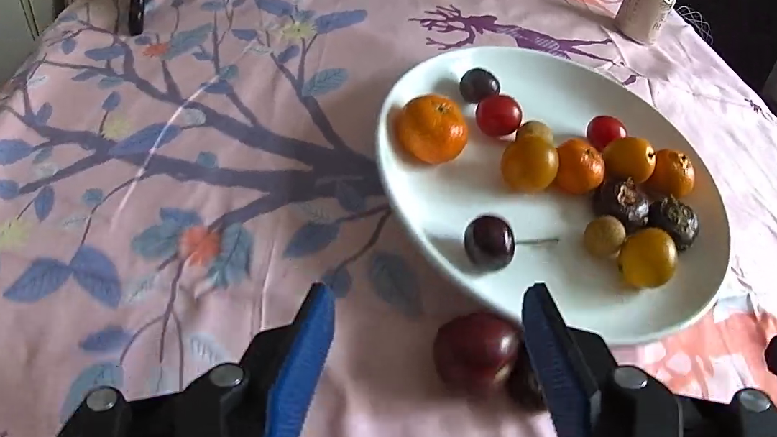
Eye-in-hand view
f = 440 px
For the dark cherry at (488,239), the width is 2.7 centimetres.
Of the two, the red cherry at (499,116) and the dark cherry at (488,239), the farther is the red cherry.
